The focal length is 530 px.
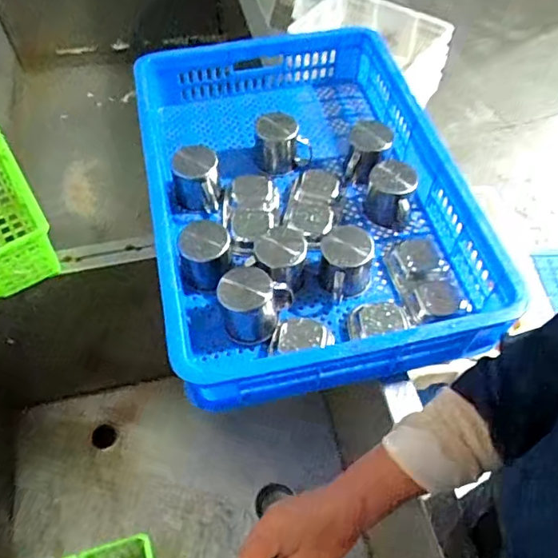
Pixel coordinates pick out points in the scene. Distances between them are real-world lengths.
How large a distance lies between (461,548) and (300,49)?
74.1 cm

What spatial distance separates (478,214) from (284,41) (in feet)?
1.407

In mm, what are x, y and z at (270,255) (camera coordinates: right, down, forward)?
(-11, -31, 683)

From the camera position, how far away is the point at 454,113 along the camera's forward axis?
7.131ft

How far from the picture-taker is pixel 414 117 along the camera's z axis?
0.777 meters

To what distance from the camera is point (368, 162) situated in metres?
0.787

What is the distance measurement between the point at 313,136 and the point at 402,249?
251mm

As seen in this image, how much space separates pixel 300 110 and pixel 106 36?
876 millimetres

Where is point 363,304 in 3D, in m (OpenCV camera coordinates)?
(0.108, 0.033, 0.677)

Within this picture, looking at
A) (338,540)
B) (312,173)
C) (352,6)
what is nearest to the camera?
(338,540)

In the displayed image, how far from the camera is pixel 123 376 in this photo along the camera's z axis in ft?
3.298

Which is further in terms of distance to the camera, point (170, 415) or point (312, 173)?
point (170, 415)

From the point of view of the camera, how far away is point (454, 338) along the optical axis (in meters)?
0.594

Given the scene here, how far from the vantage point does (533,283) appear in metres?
1.719

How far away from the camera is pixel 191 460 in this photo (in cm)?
101.4

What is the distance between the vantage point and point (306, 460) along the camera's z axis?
3.532ft

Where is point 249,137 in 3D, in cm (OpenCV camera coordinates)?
(-4.8, -22.7, 84.7)

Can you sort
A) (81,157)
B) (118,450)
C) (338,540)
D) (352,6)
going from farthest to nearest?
1. (352,6)
2. (81,157)
3. (118,450)
4. (338,540)

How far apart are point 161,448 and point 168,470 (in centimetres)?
4.4

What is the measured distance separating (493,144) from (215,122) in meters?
1.352

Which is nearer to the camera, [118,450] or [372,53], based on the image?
[372,53]

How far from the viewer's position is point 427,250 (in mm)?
711

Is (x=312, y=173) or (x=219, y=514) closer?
(x=312, y=173)
